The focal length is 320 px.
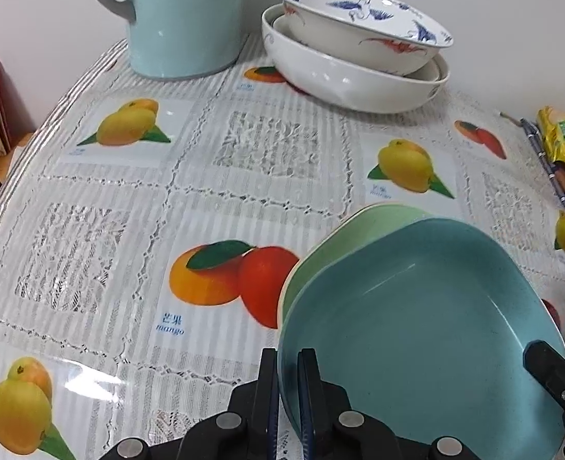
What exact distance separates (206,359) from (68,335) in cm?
8.8

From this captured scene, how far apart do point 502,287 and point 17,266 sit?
31.2cm

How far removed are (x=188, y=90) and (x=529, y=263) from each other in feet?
1.200

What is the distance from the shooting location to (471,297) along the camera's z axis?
0.512 feet

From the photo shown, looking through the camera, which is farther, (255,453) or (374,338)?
(374,338)

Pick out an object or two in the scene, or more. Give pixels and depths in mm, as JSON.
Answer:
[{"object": "bench", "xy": [85, 249], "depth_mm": 181}, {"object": "green plate", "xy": [343, 239], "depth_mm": 166}]

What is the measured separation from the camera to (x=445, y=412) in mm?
128

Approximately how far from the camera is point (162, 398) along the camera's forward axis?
0.469ft

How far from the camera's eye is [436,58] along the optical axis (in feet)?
0.927

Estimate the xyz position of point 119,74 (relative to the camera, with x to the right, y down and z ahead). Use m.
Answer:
(-0.180, -0.181, 0.293)

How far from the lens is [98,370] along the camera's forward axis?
14.4 cm

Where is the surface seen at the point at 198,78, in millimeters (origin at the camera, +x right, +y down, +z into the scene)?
(-86, -161, 299)

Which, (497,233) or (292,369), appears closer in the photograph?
(292,369)

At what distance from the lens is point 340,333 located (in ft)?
0.440

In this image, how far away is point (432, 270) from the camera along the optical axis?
0.158 m

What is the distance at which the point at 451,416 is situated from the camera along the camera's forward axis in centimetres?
12.7

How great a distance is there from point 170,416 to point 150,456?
0.311ft

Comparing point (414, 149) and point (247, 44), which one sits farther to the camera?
point (247, 44)
